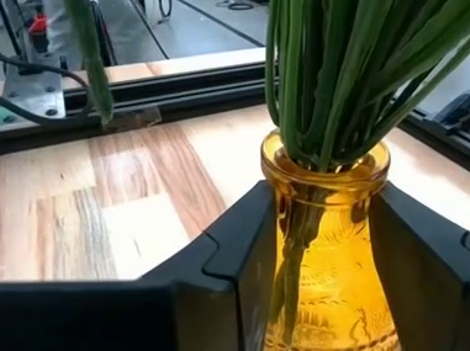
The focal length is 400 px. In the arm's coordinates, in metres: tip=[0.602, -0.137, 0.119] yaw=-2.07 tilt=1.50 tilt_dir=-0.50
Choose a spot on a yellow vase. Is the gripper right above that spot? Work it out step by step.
Yellow vase: pixel (338, 319)
Spot straight below the gripper: (323, 198)
Offset right in the picture ≈ 0.004 m
Offset up in the picture ≈ -0.017 m
Picture right, in the arm's axes = (cos(yaw), sin(yaw)) = (cos(-2.07), sin(-2.07)) = (-0.479, -0.878)
Picture up, in the arm's axes = (-sin(yaw), cos(yaw)) = (0.878, -0.479)
Move = offset right · picture right + offset up · picture up = 0.004 · (-0.479, -0.878) + (-0.017) · (0.878, -0.479) = (-0.017, 0.005) m
Target = tip + move = (0.602, -0.137) + (-0.017, 0.005) = (0.585, -0.132) m
Length of the move = √((-0.017)² + 0.005²) = 0.018 m
Lined up (within 0.02 m)? 0.018 < 0.02, so yes
